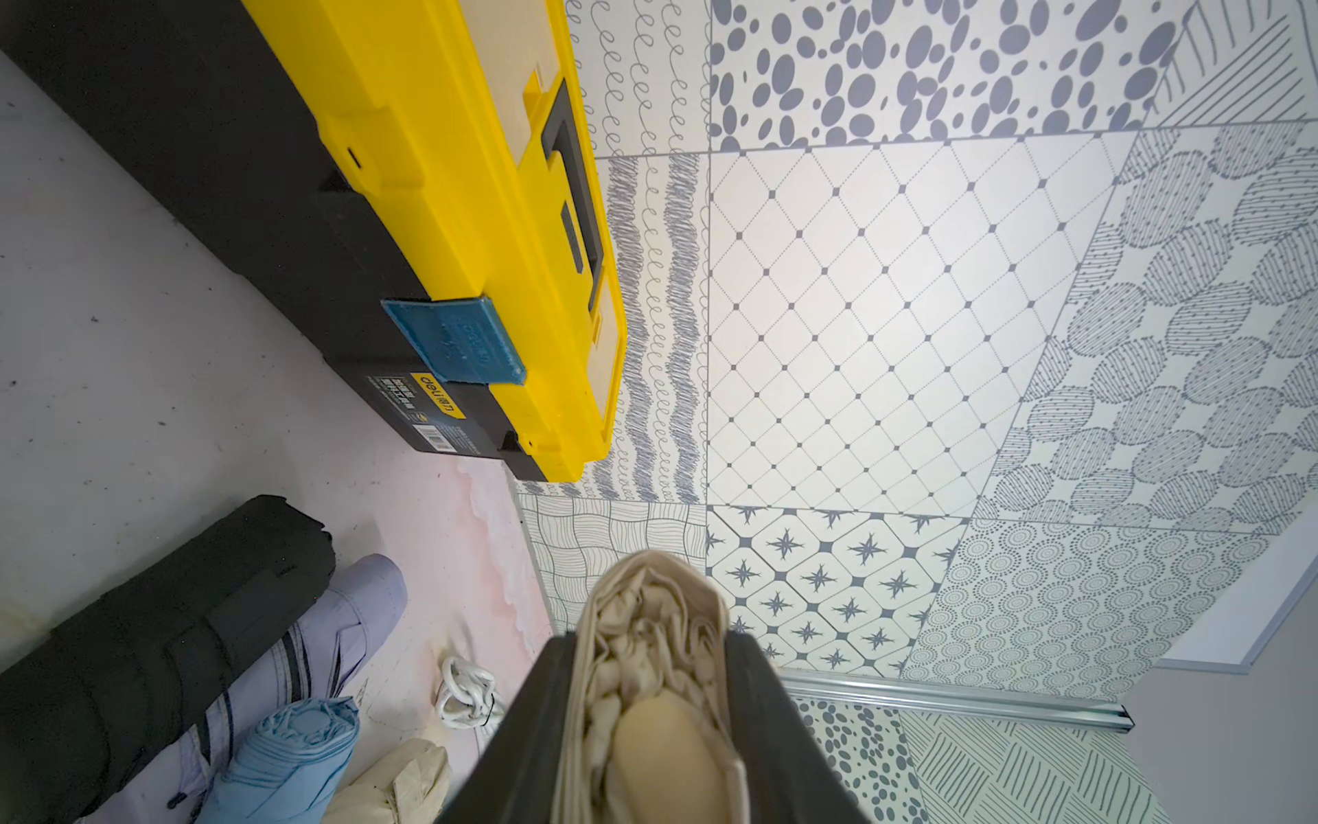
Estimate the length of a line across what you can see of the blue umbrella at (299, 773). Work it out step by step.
Actual span ≈ 5.0 cm
Endpoints: (242, 745), (334, 791)
Span in pixels = sqrt((334 - 242)^2 + (791 - 745)^2) = 103 px
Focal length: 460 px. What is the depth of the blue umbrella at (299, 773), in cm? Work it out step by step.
Distance from the camera = focal length * actual span / span in pixels = 460 * 5.0 / 103 = 22.3 cm
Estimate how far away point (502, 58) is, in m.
0.198
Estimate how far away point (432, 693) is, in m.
0.460
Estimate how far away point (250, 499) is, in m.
0.275
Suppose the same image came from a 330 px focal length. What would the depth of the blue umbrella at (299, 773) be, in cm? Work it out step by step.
Distance from the camera = focal length * actual span / span in pixels = 330 * 5.0 / 103 = 16.0 cm
